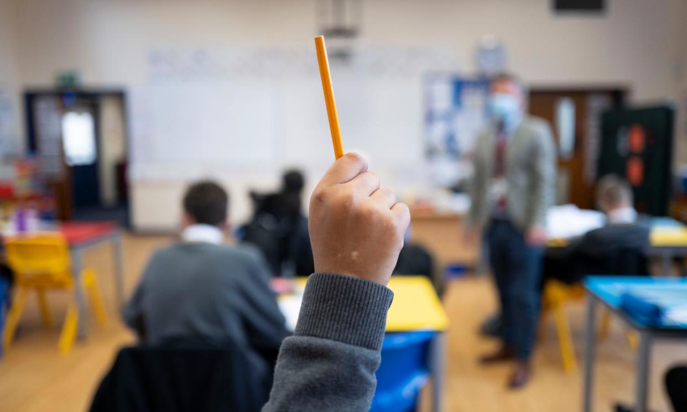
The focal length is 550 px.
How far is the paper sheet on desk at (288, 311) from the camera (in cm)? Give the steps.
Opposite edges: (297, 294), (290, 331)
Actual span: about 14.0 cm
Span in the image = sqrt((297 - 290)^2 + (331 - 294)^2) = 38 px
Distance from the camera = focal length * actual span / span in the image = 550 * 14.0 / 38 = 202.6 cm
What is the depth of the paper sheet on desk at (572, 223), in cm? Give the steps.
Opposite edges: (546, 222), (605, 220)
Actual span: about 38.4 cm
Span in the image = sqrt((605 - 546)^2 + (222 - 220)^2) = 59 px
Distance from the camera = focal length * actual span / span in the image = 550 * 38.4 / 59 = 358.0 cm
